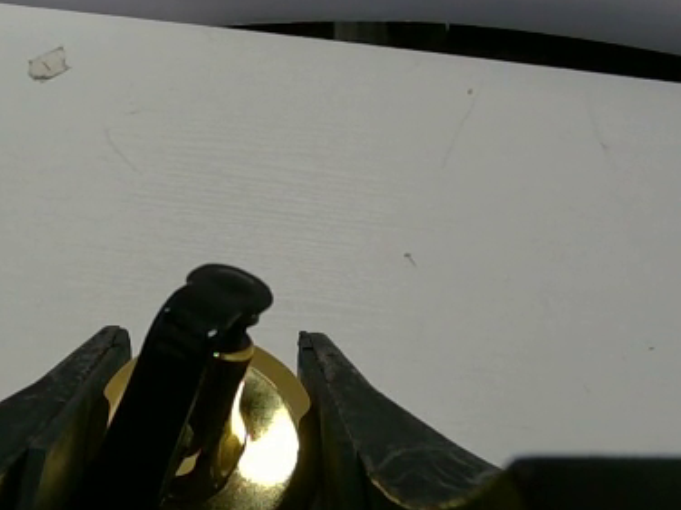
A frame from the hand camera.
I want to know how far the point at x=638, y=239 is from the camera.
0.483 metres.

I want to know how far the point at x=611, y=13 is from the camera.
0.555 metres.

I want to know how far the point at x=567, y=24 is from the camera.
0.563 metres.

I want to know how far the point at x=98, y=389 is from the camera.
0.107 metres.

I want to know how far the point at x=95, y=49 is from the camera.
0.464 metres.

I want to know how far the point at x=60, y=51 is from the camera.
0.458 metres.

